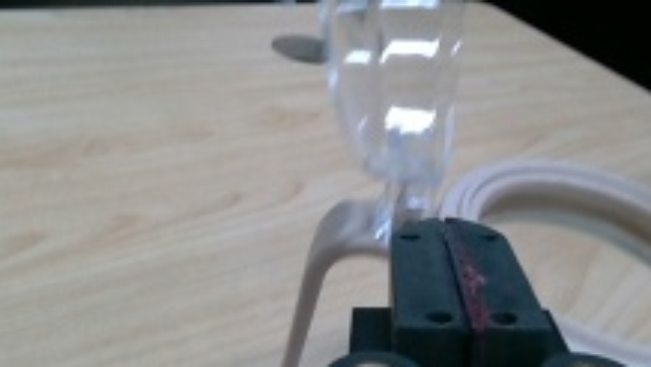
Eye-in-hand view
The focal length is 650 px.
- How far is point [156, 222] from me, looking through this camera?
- 0.279 m
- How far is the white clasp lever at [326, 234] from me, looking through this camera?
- 0.144 m
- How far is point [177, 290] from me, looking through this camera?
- 0.246 m
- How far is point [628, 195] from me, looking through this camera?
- 0.170 m
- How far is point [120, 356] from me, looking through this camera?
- 0.217 m
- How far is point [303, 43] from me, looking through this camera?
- 0.475 m
